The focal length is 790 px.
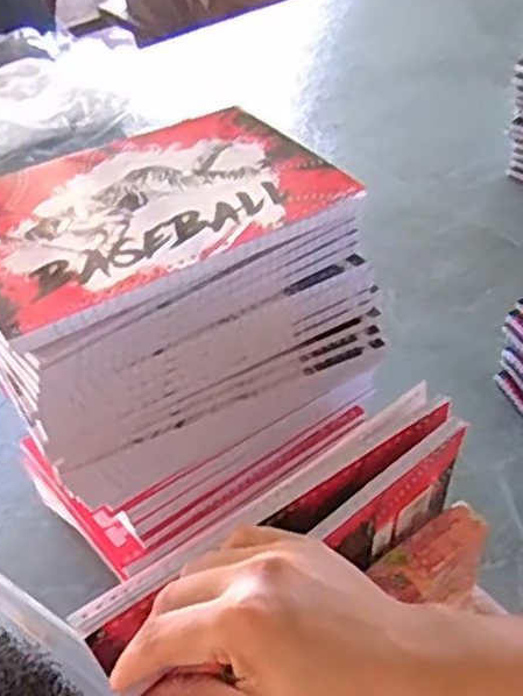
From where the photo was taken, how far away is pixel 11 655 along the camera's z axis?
1.598ft

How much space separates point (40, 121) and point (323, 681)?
88.9 centimetres

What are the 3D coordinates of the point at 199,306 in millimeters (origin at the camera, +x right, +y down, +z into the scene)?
(-30, -20, 413)

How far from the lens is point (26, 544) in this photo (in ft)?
1.899

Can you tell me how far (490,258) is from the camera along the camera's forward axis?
758 millimetres

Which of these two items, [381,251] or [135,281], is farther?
[381,251]

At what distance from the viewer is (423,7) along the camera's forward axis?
1.309 meters

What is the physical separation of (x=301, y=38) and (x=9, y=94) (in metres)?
0.435

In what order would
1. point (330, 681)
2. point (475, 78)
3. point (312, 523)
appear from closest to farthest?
point (330, 681), point (312, 523), point (475, 78)

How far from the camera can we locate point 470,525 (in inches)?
15.73

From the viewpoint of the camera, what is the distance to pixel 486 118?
3.317 feet

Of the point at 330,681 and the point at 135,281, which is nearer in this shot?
the point at 330,681

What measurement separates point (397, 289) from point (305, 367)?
0.317 meters

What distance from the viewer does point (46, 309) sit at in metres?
0.379

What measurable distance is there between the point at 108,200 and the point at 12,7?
1249 mm

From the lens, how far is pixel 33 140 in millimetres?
1013

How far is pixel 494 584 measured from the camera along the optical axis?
1.644 ft

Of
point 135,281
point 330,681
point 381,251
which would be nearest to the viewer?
point 330,681

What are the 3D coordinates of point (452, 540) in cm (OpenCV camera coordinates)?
(9.9, 10.0, 39.3)

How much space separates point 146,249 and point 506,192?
57.9 cm

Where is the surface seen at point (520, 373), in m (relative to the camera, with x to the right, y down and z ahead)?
(0.203, 0.020, 0.603)

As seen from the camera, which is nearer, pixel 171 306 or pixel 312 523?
pixel 312 523

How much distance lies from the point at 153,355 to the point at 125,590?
124 mm
